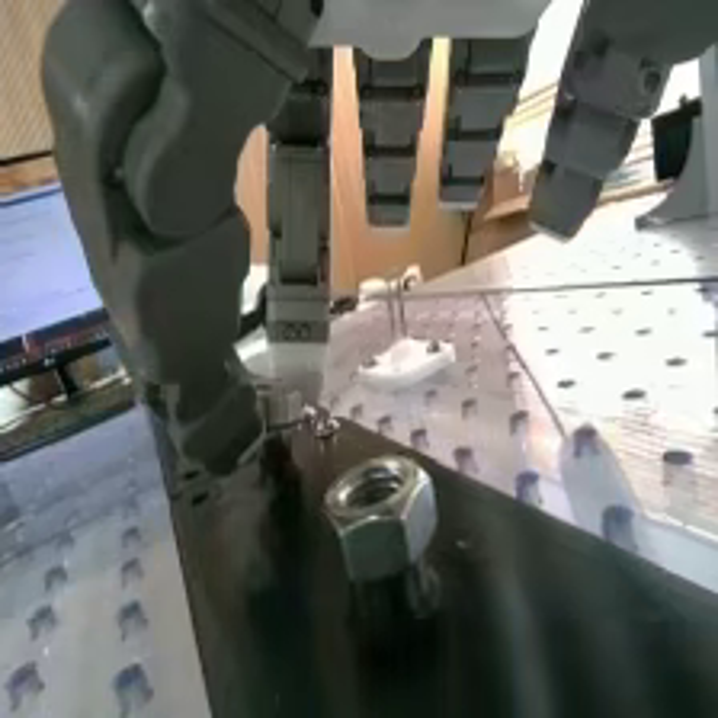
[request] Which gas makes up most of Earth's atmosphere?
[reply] Nitrogen
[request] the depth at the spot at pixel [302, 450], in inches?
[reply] 6
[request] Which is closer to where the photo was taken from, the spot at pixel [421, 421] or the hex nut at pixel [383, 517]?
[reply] hex nut at pixel [383, 517]
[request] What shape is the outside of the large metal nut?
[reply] Hexagonal
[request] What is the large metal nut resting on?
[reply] The large metal nut is on a shiny black surface.
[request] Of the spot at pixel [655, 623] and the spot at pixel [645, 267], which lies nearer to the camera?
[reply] spot at pixel [655, 623]
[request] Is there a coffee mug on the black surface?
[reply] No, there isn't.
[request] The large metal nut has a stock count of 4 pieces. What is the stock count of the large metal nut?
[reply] 4 pieces
